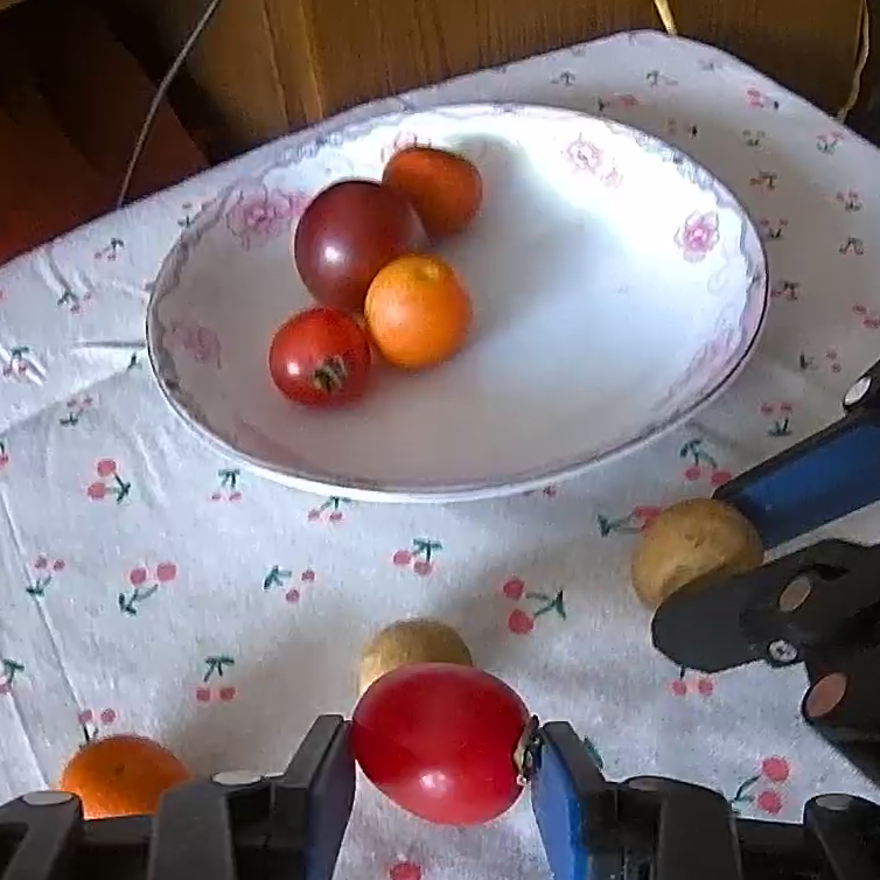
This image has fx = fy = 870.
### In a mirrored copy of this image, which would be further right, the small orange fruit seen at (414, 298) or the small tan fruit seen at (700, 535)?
the small orange fruit

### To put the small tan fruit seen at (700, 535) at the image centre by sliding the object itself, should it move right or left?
left

